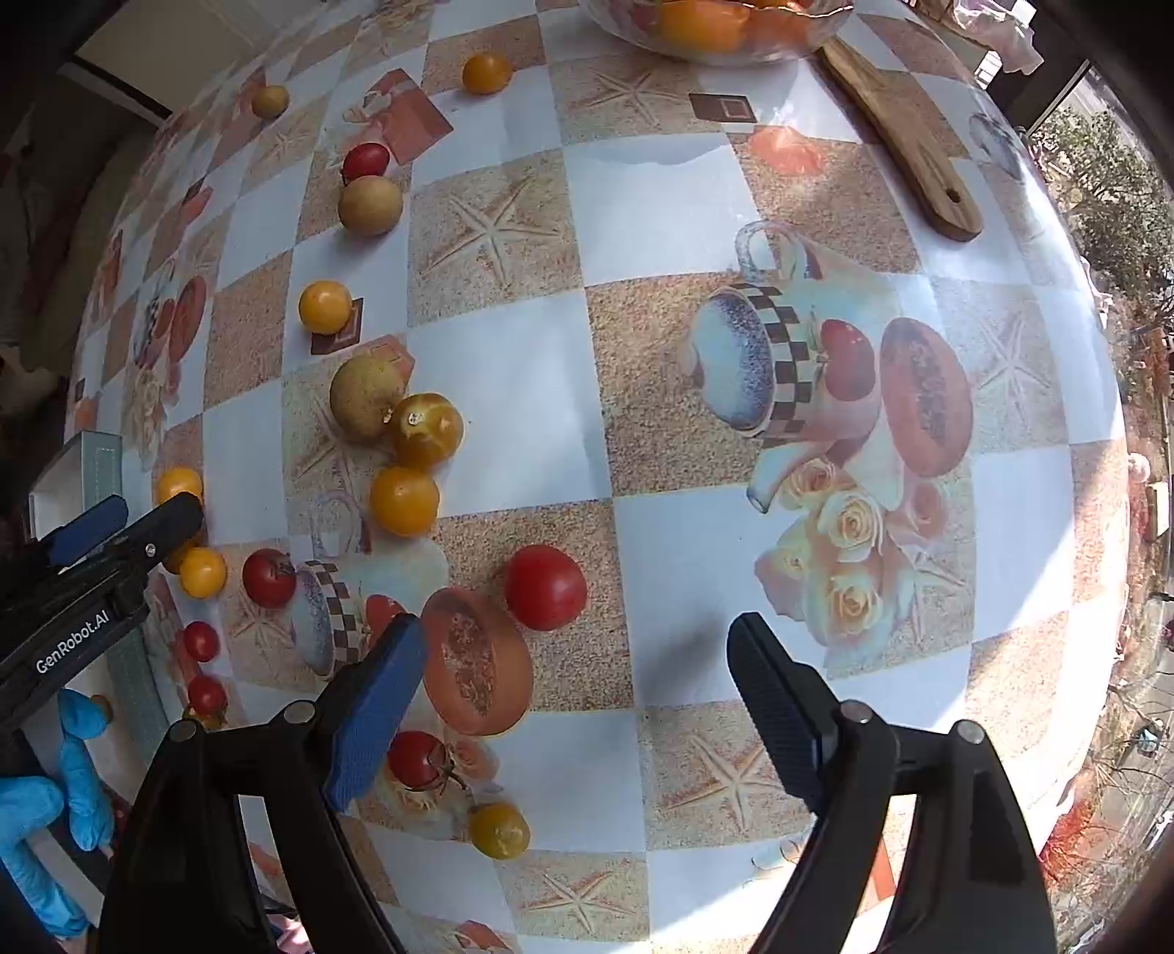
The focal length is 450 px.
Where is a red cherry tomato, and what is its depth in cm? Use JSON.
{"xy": [544, 581], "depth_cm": 11.6}
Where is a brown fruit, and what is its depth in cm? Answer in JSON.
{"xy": [368, 385], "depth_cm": 12.2}
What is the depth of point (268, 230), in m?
0.157
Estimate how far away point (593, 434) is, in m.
0.133
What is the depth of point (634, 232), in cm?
12.9
